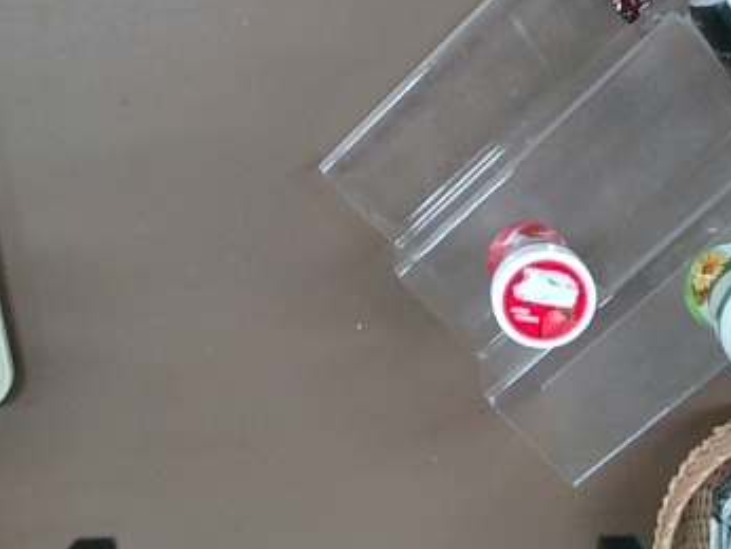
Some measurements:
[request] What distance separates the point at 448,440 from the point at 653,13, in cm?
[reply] 33.8 cm
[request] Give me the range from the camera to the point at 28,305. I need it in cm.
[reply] 64.1 cm
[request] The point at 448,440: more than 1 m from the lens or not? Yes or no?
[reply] No
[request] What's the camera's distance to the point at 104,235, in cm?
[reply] 62.3 cm
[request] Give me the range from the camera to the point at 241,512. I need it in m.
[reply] 0.672 m
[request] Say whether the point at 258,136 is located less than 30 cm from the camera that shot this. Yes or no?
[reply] No
